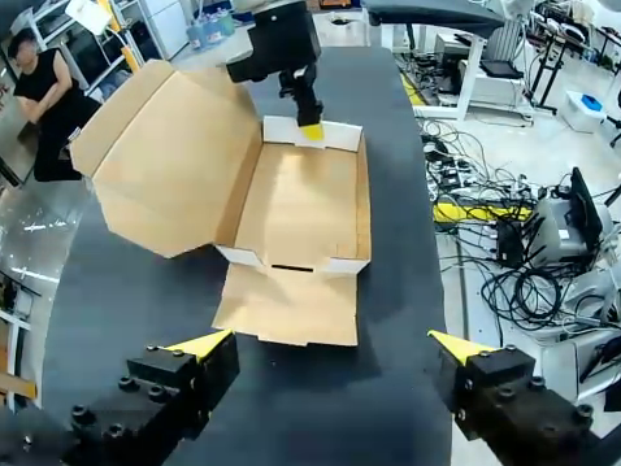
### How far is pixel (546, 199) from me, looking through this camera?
761 mm

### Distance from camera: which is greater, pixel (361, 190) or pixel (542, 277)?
pixel (542, 277)

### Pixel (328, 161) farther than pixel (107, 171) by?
186 mm

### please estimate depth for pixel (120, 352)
295 mm

